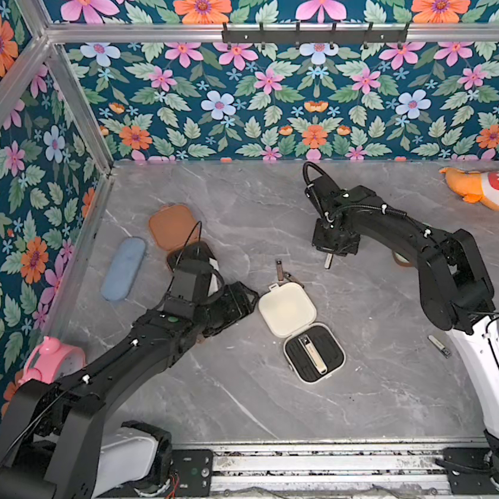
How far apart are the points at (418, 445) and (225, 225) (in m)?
0.63
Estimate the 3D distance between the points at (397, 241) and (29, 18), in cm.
86.7
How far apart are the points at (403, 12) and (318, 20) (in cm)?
18.2
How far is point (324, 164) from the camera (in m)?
1.25
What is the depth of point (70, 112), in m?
1.09
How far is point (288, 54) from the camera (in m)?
1.01
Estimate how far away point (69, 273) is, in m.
1.06
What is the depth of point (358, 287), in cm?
98.4
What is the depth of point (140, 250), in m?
1.03
